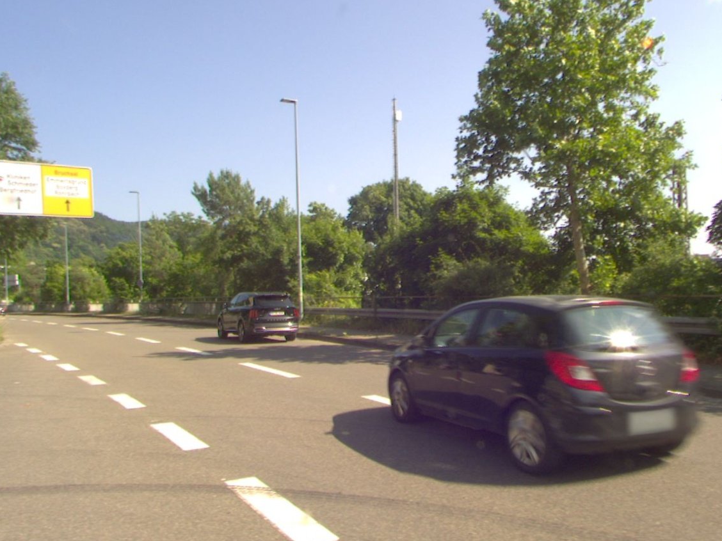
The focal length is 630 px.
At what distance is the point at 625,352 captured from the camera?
4642 mm

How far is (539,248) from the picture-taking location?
71.9ft

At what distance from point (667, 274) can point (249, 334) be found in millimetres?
13076

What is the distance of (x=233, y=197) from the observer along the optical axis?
1625 inches

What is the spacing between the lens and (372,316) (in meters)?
24.5

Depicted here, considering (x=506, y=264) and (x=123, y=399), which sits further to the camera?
(x=506, y=264)

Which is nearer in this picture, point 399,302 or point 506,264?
point 506,264

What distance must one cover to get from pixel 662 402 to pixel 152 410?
21.5ft

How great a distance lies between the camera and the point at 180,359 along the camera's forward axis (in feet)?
52.0

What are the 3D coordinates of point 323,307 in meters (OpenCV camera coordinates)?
(-1.74, 1.69, 30.08)

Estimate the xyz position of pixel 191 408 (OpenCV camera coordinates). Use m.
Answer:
(-2.34, 1.84, 8.79)

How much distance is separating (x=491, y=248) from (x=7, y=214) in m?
21.6

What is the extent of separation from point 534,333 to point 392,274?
19744 millimetres

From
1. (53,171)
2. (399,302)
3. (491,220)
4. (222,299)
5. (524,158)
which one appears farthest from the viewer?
(222,299)

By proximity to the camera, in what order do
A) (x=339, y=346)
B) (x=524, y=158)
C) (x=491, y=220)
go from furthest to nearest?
(x=491, y=220) > (x=339, y=346) > (x=524, y=158)

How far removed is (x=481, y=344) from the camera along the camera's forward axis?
256 inches

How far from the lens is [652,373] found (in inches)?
181

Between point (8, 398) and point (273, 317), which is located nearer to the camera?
point (8, 398)

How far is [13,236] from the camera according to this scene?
33260mm

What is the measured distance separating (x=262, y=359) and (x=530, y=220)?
9.57 meters

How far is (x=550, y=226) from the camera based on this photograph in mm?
19293

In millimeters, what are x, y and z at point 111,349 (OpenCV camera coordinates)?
(-7486, 2305, 19366)

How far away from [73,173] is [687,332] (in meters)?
30.1
